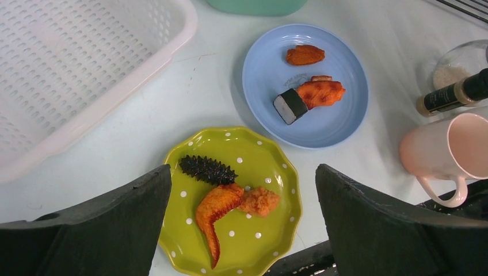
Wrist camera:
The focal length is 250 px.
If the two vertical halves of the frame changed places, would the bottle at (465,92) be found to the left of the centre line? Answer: yes
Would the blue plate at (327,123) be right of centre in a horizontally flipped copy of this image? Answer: no
